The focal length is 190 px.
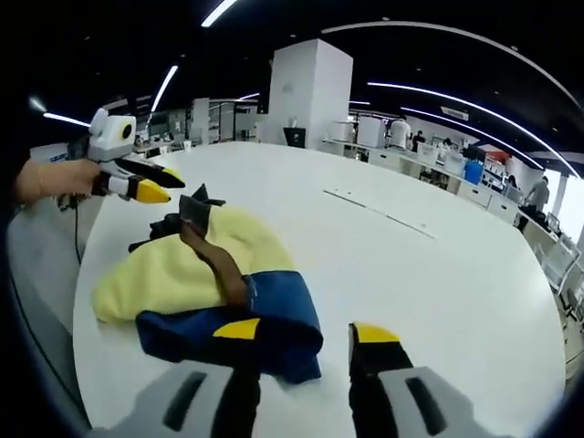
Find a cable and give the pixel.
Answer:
(76, 229)

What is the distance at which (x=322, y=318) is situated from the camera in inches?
6.55

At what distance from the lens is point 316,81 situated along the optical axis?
2166mm

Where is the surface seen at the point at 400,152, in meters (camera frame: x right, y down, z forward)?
(1.300, -1.080, 2.169)

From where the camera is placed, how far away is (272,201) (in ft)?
1.315

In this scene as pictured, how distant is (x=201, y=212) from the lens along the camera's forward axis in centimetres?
20.6

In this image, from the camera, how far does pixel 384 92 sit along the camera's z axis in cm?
432.1

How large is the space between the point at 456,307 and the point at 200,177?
0.717m

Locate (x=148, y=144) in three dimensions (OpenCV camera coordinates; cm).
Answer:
(-384.4, -222.0, 323.6)

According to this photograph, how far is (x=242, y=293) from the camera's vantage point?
0.137 metres

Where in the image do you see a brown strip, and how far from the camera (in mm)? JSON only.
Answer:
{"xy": [215, 260], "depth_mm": 169}

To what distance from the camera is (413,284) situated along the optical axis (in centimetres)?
20.9

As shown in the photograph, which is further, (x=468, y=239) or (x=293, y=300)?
(x=468, y=239)

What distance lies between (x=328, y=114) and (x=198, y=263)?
3.150 metres

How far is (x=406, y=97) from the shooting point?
4.192 meters

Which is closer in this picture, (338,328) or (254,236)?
(338,328)

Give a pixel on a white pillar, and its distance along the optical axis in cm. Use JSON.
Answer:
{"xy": [310, 91], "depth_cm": 225.1}

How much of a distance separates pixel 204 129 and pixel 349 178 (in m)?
6.382

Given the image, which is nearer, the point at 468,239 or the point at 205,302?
the point at 205,302

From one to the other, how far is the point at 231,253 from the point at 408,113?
7101 mm
